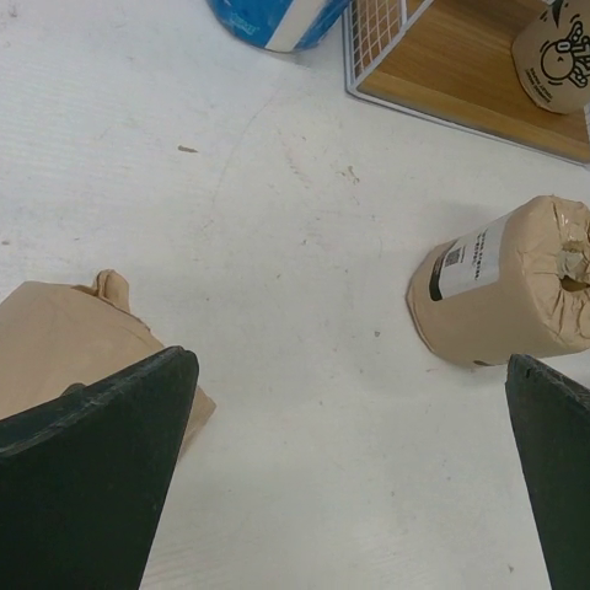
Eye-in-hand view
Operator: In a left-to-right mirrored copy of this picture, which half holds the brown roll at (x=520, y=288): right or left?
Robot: left
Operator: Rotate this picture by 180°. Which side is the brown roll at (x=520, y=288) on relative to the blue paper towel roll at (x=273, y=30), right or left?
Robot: left
